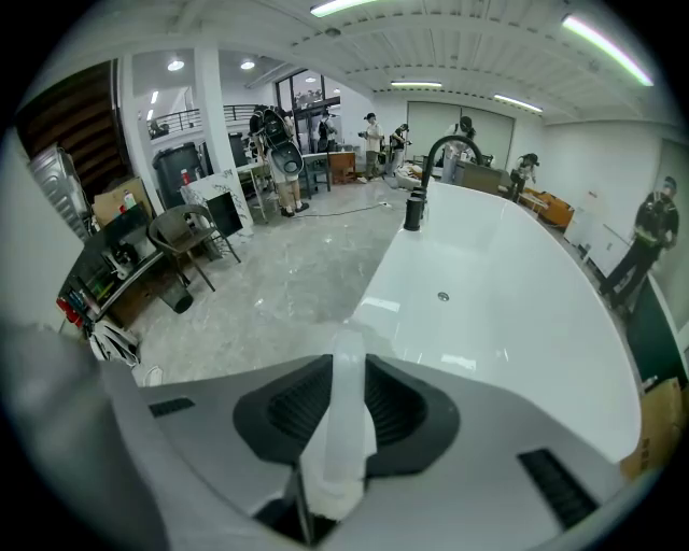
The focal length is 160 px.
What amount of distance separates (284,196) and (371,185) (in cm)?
214.6

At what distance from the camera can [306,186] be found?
2676 mm

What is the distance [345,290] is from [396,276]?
0.756m

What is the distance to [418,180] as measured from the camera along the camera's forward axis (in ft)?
9.214

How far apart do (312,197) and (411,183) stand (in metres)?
1.932

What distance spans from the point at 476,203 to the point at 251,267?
1.830 meters

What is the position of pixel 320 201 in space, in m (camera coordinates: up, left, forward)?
(1.230, 0.455, 2.530)

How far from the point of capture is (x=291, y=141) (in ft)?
4.723

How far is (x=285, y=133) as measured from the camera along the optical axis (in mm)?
1366

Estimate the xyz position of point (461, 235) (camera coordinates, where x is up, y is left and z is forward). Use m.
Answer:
(0.309, -0.854, 1.063)

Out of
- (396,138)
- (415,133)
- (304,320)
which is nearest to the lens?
(304,320)

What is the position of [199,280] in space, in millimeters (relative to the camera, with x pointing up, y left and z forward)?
(-39, 1375, 1204)

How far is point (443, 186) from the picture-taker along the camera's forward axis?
3.233 ft

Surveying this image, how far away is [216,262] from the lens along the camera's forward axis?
55.18 inches

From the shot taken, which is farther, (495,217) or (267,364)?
(495,217)

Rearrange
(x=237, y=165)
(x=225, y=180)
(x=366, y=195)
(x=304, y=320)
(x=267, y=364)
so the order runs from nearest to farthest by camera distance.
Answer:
(x=267, y=364) → (x=304, y=320) → (x=225, y=180) → (x=237, y=165) → (x=366, y=195)

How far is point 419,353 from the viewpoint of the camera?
58.9 cm

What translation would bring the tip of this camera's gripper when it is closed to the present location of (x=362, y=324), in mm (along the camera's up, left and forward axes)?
(-14, -27, 114)

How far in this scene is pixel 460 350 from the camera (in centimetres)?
57.4

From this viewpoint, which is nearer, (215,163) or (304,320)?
(304,320)

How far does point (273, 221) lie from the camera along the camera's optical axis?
2021 mm

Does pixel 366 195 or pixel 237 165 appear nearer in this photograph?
pixel 237 165

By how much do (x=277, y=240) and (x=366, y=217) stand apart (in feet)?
3.524

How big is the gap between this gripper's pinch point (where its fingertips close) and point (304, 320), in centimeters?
83.1

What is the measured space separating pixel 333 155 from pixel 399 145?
1.988 metres

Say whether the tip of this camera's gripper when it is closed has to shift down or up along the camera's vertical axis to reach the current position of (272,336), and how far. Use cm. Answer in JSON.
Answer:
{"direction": "down", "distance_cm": 27.1}

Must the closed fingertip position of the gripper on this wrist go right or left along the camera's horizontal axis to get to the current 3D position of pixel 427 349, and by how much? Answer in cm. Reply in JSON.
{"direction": "right", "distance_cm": 33.6}
